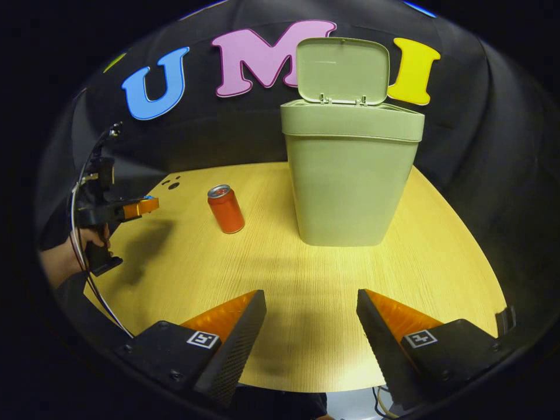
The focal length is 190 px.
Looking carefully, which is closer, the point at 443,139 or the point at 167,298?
the point at 167,298

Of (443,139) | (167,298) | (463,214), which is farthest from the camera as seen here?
(463,214)

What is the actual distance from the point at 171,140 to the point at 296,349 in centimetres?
80.9

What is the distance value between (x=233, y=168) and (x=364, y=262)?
0.609 meters

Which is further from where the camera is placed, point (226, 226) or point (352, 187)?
point (226, 226)

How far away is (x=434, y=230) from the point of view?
33.1 centimetres

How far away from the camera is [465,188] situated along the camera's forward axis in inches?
18.64

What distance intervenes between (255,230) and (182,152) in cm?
53.5

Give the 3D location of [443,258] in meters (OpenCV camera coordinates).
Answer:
(0.333, 0.114, 0.267)

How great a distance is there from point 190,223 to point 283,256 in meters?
0.296

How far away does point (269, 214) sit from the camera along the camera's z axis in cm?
46.6

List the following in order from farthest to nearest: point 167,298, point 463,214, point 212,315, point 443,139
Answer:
point 463,214 > point 443,139 > point 167,298 > point 212,315

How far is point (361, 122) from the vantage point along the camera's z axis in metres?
0.184

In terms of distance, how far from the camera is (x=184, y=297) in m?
0.302

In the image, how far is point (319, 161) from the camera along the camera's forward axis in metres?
0.237

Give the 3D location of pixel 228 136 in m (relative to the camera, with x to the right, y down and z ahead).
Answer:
(-0.189, -0.287, 0.598)

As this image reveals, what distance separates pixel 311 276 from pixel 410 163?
267 millimetres

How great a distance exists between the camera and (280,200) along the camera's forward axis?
50.7cm

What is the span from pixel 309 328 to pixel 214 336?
0.220 m

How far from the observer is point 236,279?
327 mm

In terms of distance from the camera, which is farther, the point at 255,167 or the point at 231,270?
the point at 255,167

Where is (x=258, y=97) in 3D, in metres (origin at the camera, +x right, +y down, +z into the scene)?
(-0.080, -0.373, 0.461)

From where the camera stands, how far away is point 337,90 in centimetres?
30.1
